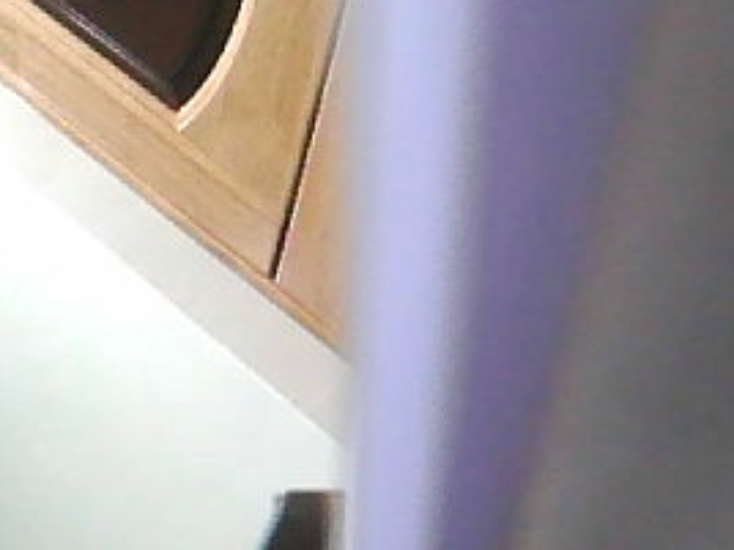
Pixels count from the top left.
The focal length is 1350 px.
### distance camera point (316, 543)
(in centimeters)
10 centimeters

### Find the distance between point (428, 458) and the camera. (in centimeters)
9 centimeters

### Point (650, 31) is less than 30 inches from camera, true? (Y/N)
Y

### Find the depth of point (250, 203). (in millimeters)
1050 millimeters

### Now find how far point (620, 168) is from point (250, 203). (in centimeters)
69 centimeters

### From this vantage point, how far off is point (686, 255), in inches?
16 inches

